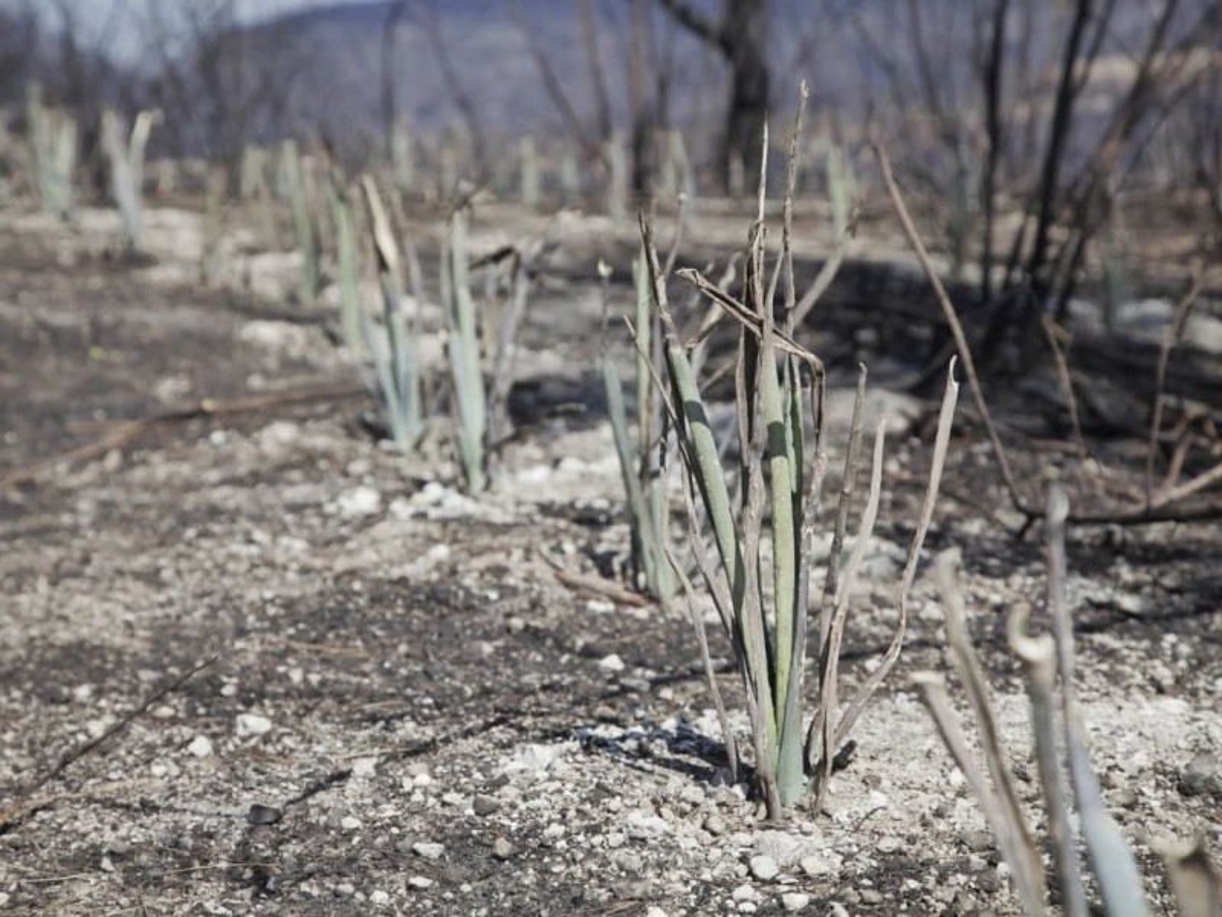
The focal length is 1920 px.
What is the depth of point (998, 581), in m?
3.706
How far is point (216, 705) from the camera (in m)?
3.218
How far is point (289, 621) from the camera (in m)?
3.552
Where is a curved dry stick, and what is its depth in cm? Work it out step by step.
Position in the image: (956, 333)
Endpoints: (877, 147), (1027, 517)
Apparent size = sqrt((1027 - 877)**2 + (517 - 147)**2) = 399 px
Real size ~ 65.0 cm
Depth = focal length * real size / apparent size = 1920 * 65.0 / 399 = 312.8 cm
